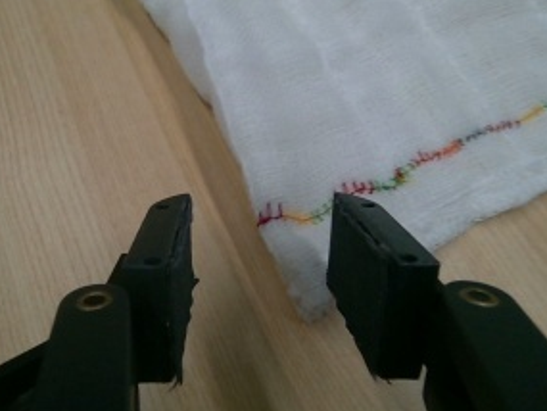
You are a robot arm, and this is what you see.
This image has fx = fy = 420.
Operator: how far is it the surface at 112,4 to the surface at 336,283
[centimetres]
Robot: 14.8 centimetres
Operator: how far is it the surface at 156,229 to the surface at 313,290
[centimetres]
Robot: 5.9 centimetres
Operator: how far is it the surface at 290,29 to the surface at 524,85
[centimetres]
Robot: 9.3 centimetres
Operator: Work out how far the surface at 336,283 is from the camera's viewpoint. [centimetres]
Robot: 9.4 centimetres
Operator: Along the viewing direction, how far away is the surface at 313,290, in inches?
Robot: 4.9 inches
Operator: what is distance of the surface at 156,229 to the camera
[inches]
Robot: 3.2 inches
